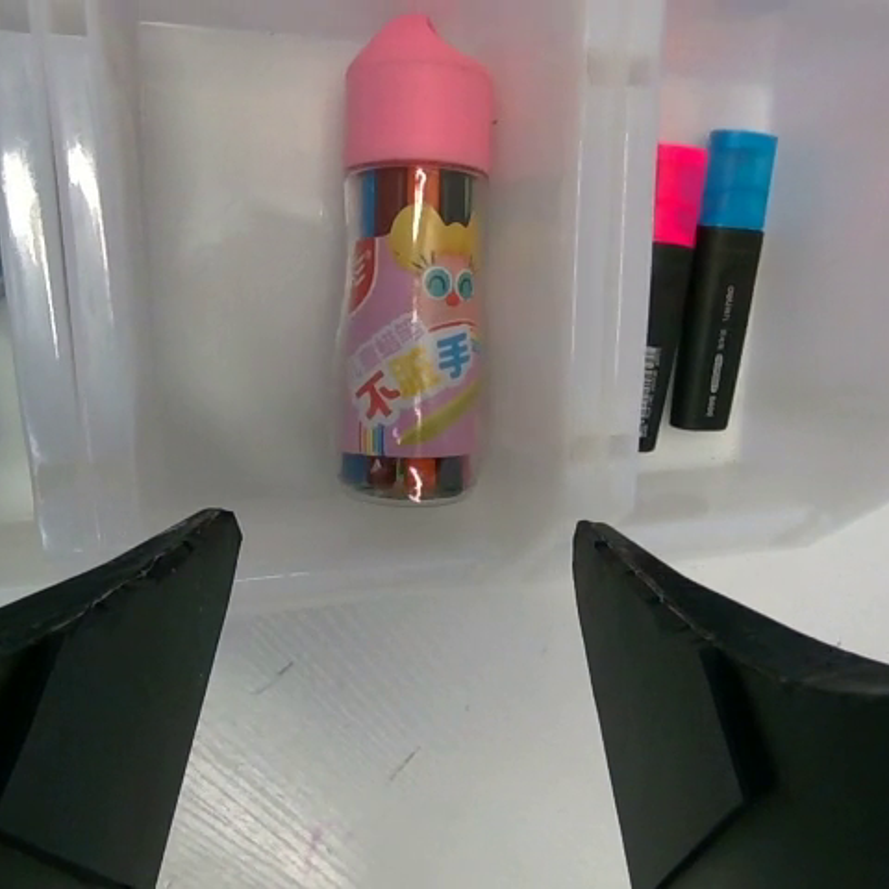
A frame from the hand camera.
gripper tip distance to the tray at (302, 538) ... 8.0 centimetres.
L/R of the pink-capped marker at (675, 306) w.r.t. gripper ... Right.
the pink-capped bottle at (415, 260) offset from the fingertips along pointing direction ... 8.2 centimetres.
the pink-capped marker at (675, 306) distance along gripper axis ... 11.8 centimetres.
